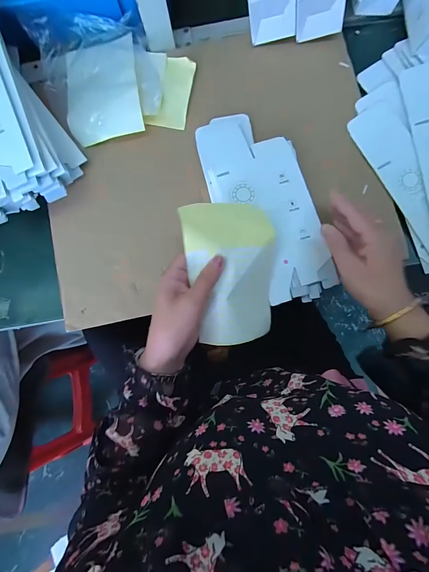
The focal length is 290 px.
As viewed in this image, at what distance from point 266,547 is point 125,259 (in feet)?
1.22

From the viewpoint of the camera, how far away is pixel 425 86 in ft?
1.34

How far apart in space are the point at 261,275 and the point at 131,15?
47.0 cm

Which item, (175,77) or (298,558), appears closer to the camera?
(298,558)

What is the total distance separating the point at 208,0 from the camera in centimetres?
59.8

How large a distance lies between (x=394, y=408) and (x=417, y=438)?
0.103 ft

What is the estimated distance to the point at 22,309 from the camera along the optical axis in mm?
435

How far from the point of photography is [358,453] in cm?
20.0

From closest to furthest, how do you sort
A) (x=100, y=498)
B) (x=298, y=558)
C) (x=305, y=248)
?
(x=298, y=558) → (x=100, y=498) → (x=305, y=248)

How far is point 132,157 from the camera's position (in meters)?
0.44

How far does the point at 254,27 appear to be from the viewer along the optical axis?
1.421 ft

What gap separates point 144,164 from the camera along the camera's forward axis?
448 mm

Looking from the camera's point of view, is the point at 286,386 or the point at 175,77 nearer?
the point at 286,386

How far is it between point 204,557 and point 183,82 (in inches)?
21.81

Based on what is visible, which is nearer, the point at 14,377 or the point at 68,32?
the point at 68,32

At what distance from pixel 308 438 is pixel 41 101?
22.66 inches

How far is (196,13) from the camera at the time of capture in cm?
61.0

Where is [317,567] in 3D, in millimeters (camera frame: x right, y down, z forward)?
(51, 140, 144)

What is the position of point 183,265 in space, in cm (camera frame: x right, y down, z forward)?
(-3.7, -2.5, 33.9)

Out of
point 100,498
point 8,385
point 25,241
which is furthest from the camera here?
point 8,385

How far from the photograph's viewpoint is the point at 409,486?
174mm

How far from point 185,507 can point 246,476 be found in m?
0.05

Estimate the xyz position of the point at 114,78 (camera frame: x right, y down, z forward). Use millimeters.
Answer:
(-152, -315, 437)
